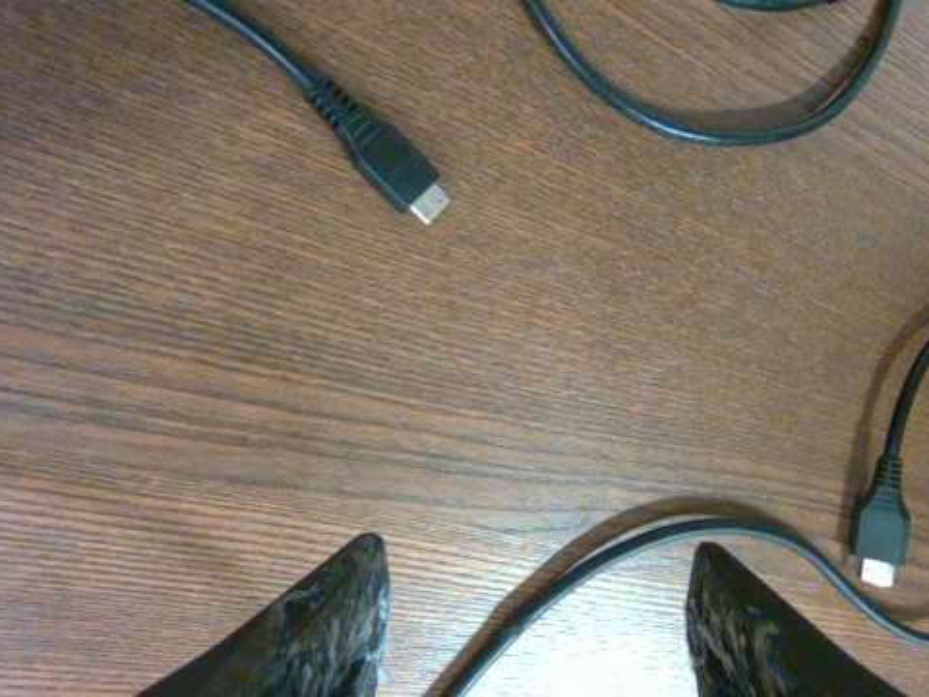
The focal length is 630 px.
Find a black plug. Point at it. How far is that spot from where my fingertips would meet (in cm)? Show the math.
Where the fingertips would meet: pixel (545, 572), depth ≈ 9.5 cm
Black plug: pixel (883, 515), depth ≈ 25.4 cm
Ahead = object depth − fingertip depth = 25.4 − 9.5 = 15.9 cm
Right of the fingertips ≈ 13.6 cm
Down from the fingertips ≈ 3.4 cm
Total distance = √(ahead² + right² + down²) = √(15.9² + 13.6² + 3.4²) = 21.2 cm
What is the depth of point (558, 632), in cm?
20.8
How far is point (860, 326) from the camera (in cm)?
25.8
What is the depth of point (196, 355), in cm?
16.0
